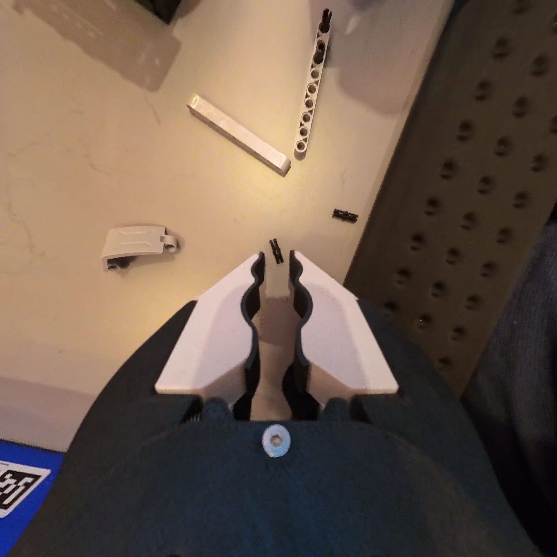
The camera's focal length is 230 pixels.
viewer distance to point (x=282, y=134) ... 0.149 m
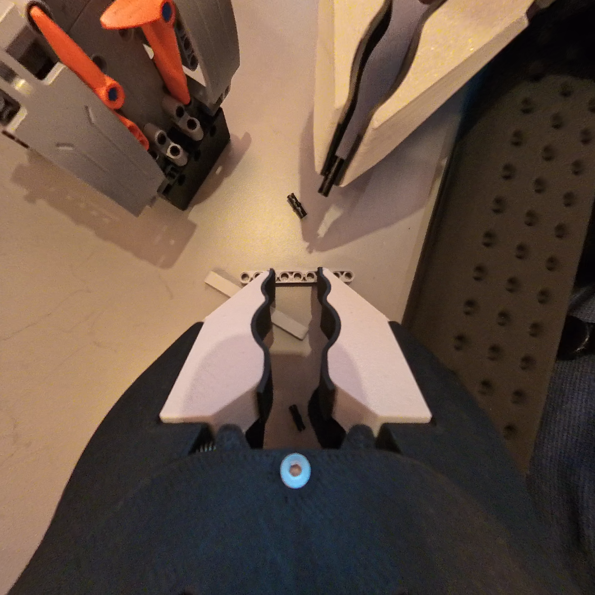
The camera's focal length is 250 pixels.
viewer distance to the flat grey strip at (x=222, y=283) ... 0.151 m
